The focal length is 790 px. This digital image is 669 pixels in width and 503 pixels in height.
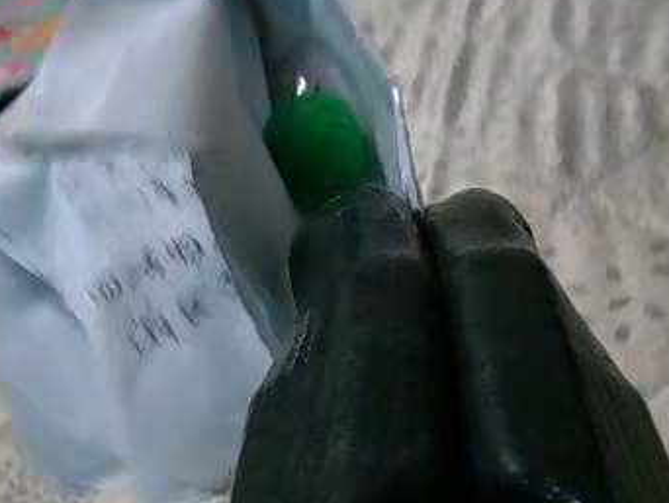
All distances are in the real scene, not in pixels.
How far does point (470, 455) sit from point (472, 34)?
505 mm

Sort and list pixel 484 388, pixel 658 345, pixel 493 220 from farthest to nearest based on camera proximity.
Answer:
pixel 658 345, pixel 493 220, pixel 484 388

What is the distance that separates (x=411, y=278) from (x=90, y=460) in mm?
78

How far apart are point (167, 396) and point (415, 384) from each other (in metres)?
0.059

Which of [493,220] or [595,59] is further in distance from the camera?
[595,59]

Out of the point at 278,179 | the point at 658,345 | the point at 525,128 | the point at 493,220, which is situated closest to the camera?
the point at 493,220

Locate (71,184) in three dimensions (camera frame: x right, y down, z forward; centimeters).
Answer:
(-3.8, -1.0, 11.6)

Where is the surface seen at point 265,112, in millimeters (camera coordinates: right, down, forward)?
(-11, -22, 125)

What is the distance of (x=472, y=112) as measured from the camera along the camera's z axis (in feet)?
1.472

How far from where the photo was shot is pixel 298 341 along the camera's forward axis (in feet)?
0.234

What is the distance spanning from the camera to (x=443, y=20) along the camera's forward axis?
1.873ft

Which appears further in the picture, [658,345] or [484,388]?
[658,345]

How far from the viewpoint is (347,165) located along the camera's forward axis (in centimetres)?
12.2

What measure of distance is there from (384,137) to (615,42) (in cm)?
38.8

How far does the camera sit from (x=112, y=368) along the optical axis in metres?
0.116

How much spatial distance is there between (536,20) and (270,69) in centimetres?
43.3

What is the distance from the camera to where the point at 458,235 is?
0.291 ft

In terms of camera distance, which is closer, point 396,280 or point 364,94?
point 396,280

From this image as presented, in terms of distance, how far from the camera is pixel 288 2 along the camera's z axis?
0.125 metres

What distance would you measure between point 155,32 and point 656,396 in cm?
21.3

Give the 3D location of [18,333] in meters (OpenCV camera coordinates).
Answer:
(-0.053, 0.014, 0.137)

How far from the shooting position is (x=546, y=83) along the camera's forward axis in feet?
1.464

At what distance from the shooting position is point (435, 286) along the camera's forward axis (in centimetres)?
7.8
